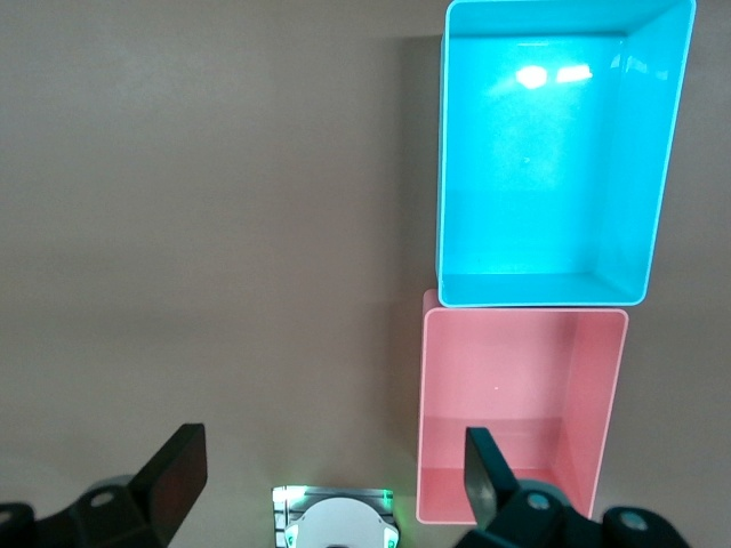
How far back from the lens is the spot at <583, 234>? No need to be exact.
About 59 cm
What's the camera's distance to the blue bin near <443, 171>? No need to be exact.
About 47 cm
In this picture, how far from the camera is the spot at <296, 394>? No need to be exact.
About 67 cm
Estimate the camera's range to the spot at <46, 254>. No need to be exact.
About 61 cm
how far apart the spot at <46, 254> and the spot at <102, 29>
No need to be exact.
About 31 cm
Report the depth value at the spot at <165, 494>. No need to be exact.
About 12 cm
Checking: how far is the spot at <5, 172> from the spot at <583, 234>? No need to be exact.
About 77 cm
